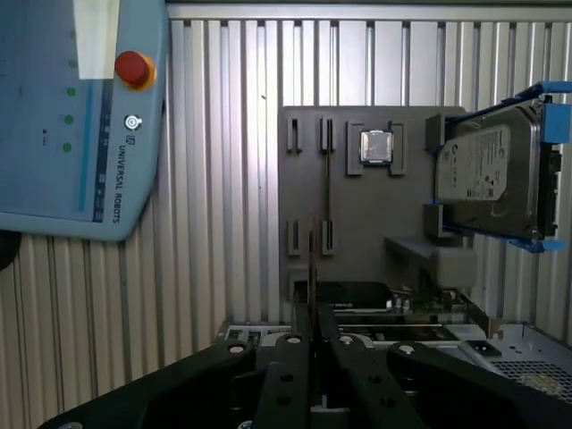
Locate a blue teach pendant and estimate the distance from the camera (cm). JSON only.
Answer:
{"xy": [79, 116], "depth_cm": 35.1}

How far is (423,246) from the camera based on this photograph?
0.320 metres

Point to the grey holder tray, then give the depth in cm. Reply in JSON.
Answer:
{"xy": [357, 224], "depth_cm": 39.1}

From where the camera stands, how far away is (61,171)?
35.5 cm

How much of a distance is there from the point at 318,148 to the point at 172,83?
0.570 ft

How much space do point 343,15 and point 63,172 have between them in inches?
13.24

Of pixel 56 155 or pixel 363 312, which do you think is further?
pixel 56 155

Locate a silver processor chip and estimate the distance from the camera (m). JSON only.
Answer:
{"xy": [376, 146], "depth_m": 0.373}

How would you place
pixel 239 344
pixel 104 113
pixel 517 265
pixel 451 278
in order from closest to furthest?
pixel 239 344 → pixel 451 278 → pixel 104 113 → pixel 517 265

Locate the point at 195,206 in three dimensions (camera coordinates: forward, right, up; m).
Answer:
(0.391, -0.101, 0.013)

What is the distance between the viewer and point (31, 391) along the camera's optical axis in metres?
0.409

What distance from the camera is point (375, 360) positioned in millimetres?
98

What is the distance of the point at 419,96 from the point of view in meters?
0.387

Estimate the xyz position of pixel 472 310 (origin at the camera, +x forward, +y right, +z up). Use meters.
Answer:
(0.310, 0.164, -0.081)

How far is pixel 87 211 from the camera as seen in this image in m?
0.359

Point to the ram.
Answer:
(311, 267)

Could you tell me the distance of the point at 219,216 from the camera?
392 mm

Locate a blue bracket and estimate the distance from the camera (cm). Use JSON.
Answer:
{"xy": [556, 123], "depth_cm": 23.7}

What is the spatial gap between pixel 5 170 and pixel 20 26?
14.2cm

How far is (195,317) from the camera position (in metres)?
0.402

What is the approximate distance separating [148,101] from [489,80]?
0.365m

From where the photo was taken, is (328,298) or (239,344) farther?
(328,298)
